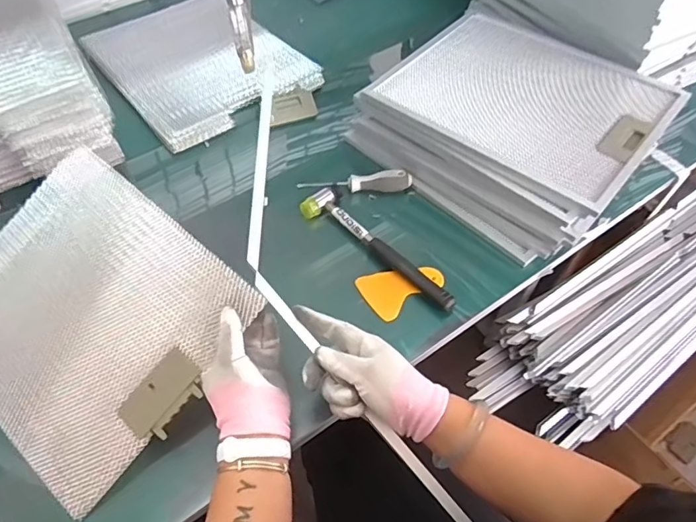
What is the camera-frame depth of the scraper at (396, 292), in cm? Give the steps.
Edges: (375, 314), (438, 269)
Actual size across the line of sight ~ 9.7 cm
Apparent size = sqrt((438 - 375)**2 + (314 - 269)**2) = 77 px
Focal length ~ 500 px
Distance = focal length * actual size / apparent size = 500 * 9.7 / 77 = 63.0 cm
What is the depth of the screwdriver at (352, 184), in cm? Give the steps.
Edges: (296, 184), (412, 184)
Actual size across the line of sight ~ 16.2 cm
Apparent size = 412 - 296 = 116 px
Distance = focal length * actual size / apparent size = 500 * 16.2 / 116 = 69.8 cm
